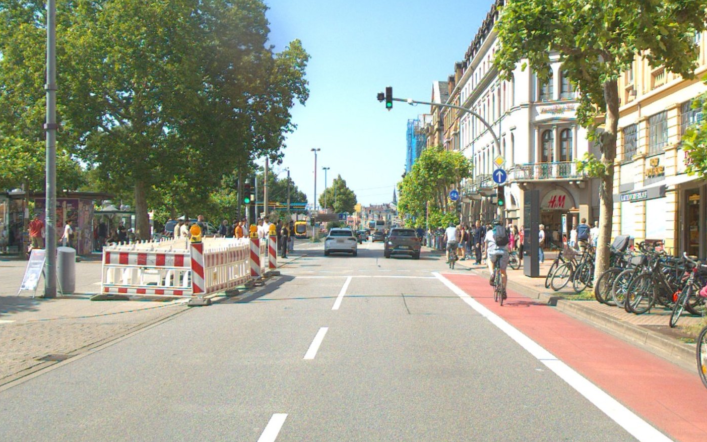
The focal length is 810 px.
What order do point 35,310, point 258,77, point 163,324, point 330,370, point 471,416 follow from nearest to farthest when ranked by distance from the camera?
1. point 471,416
2. point 330,370
3. point 163,324
4. point 35,310
5. point 258,77

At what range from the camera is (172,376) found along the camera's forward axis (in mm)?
8644

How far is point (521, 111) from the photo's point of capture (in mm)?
52850

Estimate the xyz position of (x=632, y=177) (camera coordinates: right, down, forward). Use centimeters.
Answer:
(1023, -153, 2940)

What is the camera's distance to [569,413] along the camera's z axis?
6.67 m

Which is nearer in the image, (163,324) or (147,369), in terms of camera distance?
(147,369)

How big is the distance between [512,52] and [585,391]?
10.3 metres

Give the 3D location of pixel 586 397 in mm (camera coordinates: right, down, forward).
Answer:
(2148, 1555, 7401)

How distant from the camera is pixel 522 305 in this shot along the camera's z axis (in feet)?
54.8

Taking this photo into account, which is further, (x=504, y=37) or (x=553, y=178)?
(x=553, y=178)

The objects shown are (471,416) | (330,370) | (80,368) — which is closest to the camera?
(471,416)

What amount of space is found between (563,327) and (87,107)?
3428cm

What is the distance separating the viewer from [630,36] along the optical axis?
1588 centimetres

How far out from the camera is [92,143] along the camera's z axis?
165 ft

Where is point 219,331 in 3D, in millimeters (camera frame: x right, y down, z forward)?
(-2021, 1598, 12470)

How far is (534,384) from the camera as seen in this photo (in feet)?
26.1

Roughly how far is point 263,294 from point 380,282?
378cm

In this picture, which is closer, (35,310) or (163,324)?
(163,324)

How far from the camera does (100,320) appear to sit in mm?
14382

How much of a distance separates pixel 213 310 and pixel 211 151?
108ft

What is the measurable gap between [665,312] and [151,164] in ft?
119

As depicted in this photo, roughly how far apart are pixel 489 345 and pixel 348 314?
166 inches

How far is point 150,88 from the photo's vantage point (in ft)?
159
